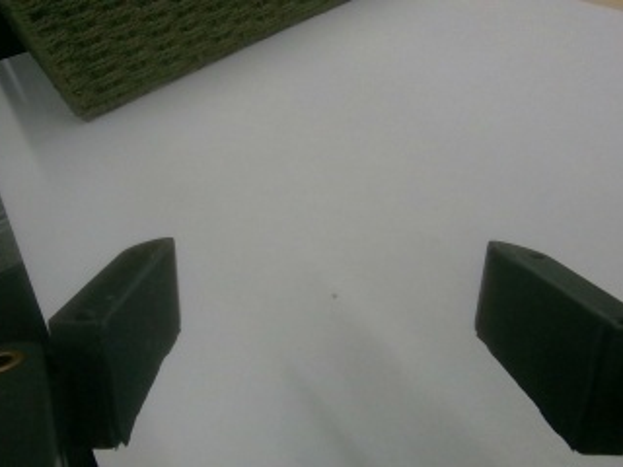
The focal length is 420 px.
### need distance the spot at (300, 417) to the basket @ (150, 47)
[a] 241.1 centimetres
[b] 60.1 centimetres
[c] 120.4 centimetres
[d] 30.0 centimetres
d

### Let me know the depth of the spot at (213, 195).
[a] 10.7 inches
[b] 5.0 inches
a

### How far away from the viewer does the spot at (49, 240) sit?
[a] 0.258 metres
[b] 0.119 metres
a

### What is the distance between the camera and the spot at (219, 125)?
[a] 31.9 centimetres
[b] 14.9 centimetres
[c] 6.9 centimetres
a

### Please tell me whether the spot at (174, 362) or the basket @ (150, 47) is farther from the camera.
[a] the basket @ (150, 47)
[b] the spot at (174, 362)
a

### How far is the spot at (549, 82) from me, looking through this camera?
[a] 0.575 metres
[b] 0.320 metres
b

